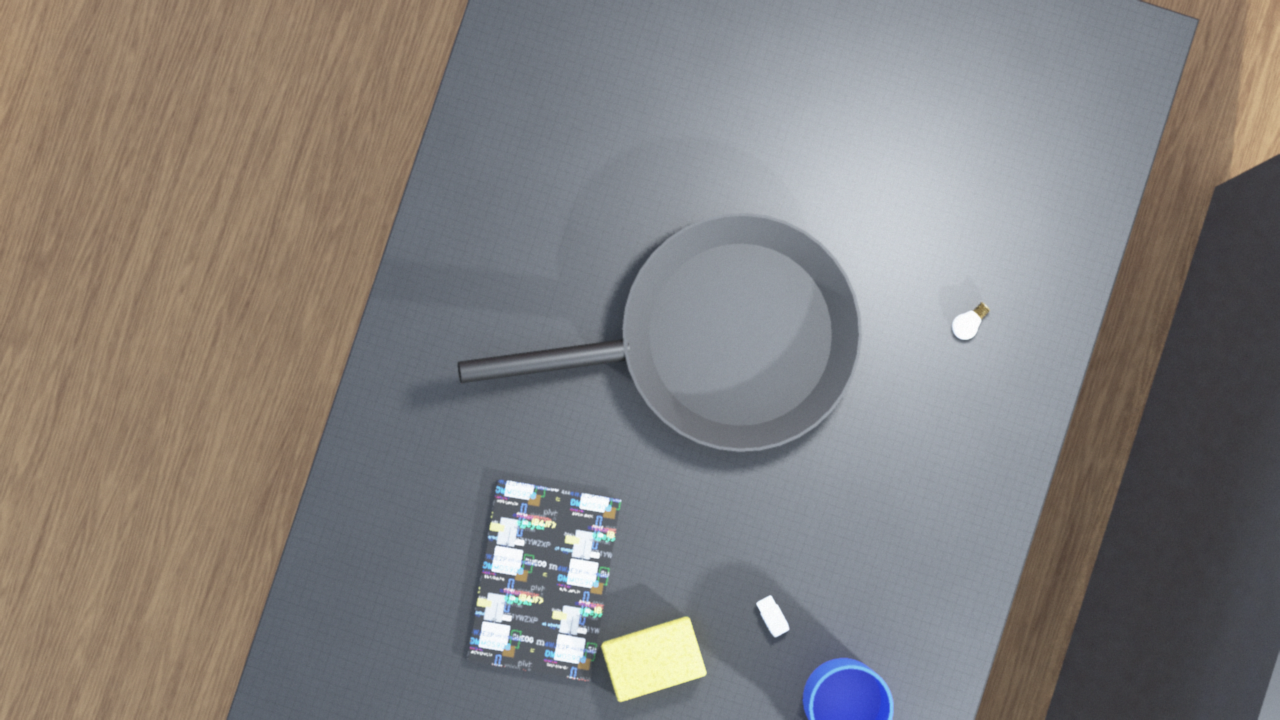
Question: Give me the depth of the plug at (772, 616). Use metres.
Answer: ~2.45 m

Question: Need depth of the pan at (726, 334) from the camera. Use metres.
Answer: ~2.47 m

Question: How far does the camera sit from point (794, 272)? Use metres.
Answer: ~2.48 m

Question: If you stretched a string from the pan at (726, 334) straight to the sponge at (653, 658), how long would it be? Use metres.
Answer: ~0.34 m

